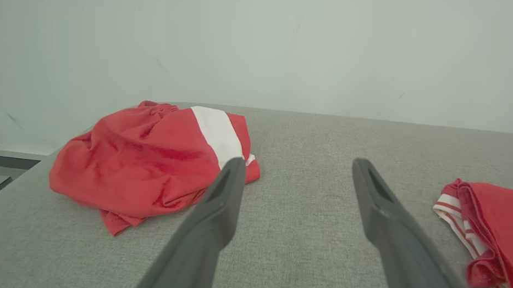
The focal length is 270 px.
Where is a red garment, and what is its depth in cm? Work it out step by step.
Pixel: (136, 169)
Endpoints: (63, 193), (245, 124)
Apparent span = √((245 − 63)² + (193 − 124)²) = 195 px
Actual span ≈ 19.1 cm
Distance = focal length × actual span / apparent span = 270 × 19.1 / 195 = 26.4 cm
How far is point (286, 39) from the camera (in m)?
0.583
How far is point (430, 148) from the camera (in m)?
0.381
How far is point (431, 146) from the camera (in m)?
0.385
